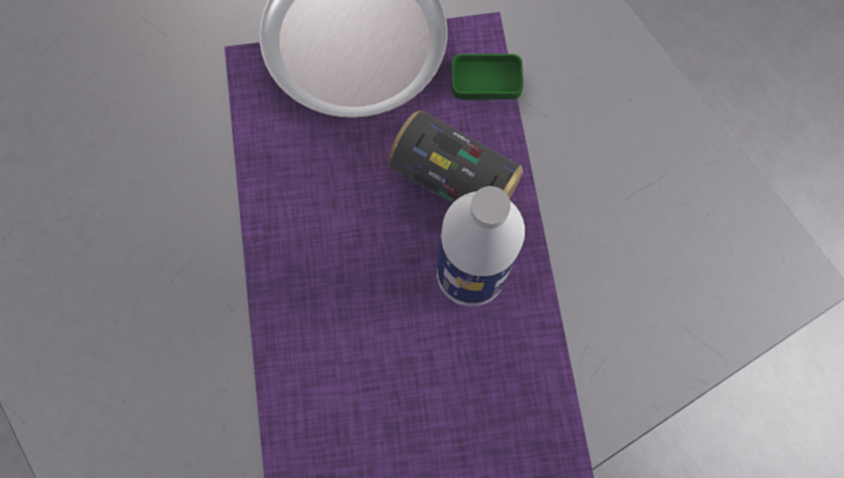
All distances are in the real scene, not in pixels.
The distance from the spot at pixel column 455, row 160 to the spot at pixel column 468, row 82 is 5 inches.
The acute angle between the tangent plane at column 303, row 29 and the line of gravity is 90°.
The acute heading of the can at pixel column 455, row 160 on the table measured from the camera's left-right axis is 31°.
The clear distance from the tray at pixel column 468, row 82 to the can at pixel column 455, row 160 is 2 inches.
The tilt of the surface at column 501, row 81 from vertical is 90°.
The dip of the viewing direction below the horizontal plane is 74°.
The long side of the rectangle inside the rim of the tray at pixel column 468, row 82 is 3 inches.
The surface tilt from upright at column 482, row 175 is 80°.
